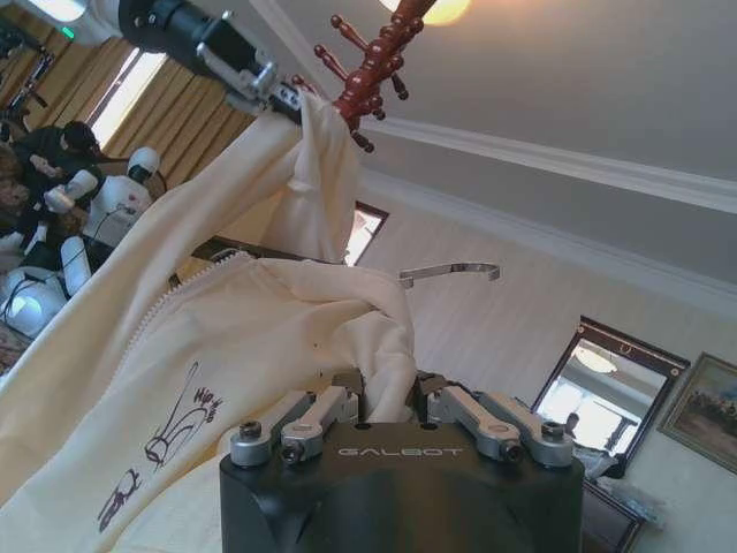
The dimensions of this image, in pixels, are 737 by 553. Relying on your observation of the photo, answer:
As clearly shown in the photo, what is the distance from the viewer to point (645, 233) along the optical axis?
3079 mm

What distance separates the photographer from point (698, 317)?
10.210 ft

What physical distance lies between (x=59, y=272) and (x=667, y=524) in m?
3.902

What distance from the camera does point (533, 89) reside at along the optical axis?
2629 mm

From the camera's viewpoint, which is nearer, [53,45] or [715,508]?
[715,508]

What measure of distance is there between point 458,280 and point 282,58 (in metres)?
2.499

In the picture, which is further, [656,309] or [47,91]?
[47,91]

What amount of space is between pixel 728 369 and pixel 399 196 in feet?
10.978

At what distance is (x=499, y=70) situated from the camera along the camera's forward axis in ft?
8.757

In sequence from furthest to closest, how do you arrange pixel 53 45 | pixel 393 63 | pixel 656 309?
1. pixel 53 45
2. pixel 656 309
3. pixel 393 63

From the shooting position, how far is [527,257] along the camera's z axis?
13.074 ft

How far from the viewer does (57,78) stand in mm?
4120

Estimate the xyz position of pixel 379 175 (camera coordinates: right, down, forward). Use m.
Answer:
(0.202, -1.250, 5.436)

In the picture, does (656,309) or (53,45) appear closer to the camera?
(656,309)

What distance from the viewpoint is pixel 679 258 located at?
3.114 metres

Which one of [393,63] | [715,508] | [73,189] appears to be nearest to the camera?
[393,63]

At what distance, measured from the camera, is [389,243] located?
491.3 cm

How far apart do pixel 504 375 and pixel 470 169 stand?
67.90 inches

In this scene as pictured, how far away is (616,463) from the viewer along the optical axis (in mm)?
2817

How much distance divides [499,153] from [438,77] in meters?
0.717

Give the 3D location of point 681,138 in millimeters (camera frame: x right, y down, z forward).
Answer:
(1650, -729, 2311)

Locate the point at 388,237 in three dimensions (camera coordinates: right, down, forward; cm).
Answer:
(28.5, -45.6, 495.5)

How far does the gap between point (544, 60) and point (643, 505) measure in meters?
2.506
